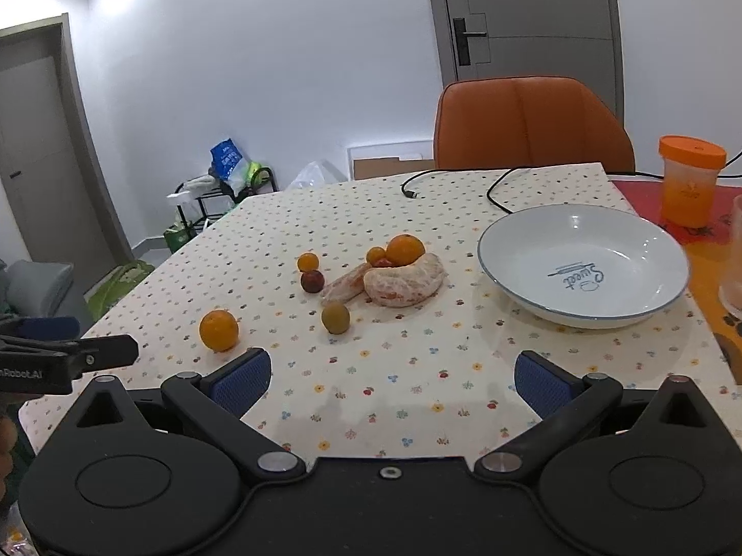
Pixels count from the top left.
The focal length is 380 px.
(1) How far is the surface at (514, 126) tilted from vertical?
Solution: 19 deg
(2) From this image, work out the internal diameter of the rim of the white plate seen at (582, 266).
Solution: 19.4 centimetres
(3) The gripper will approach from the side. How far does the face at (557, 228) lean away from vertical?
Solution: 50 deg
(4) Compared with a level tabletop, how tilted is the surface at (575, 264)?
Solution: 2 deg
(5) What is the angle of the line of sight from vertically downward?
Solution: 59 deg
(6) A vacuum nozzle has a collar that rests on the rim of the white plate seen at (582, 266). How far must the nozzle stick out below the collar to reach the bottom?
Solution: 3.3 centimetres
